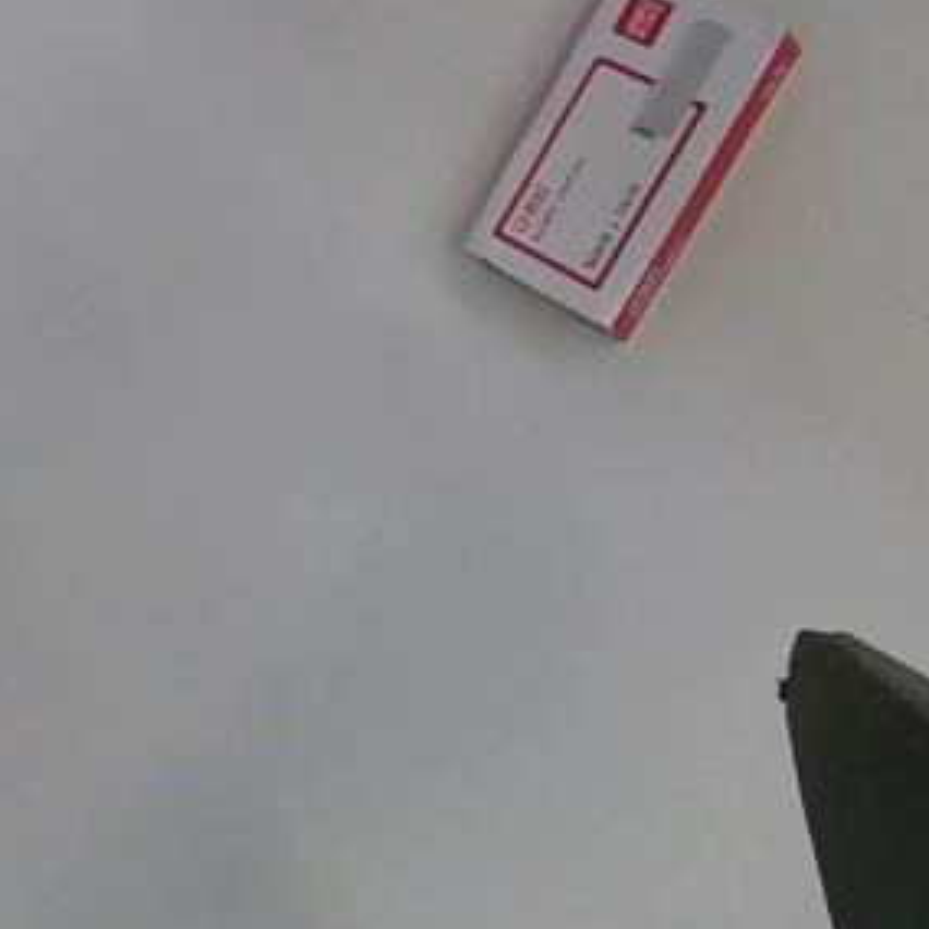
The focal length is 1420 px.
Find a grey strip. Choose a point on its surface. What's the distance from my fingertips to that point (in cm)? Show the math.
Where the fingertips would meet: at (374, 670), depth ≈ 14.9 cm
Grey strip: at (655, 119), depth ≈ 29.0 cm
Ahead = object depth − fingertip depth = 29.0 − 14.9 = 14.1 cm
Right of the fingertips ≈ 5.6 cm
Down from the fingertips ≈ -9.7 cm
Distance = √(ahead² + right² + down²) = √(14.1² + 5.6² + (-9.7)²) = 18.0 cm
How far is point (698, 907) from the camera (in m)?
0.277
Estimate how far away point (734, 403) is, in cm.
28.3
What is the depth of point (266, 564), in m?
0.319
